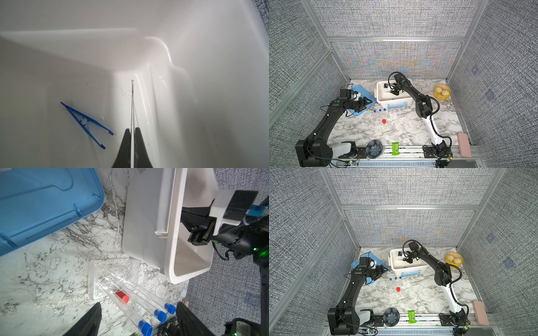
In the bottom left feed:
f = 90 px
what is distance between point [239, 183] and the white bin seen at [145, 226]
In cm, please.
Just about 63.9 cm.

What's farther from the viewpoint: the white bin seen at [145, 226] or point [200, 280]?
point [200, 280]

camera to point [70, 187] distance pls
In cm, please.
The camera is 17.5 cm from point [70, 187].

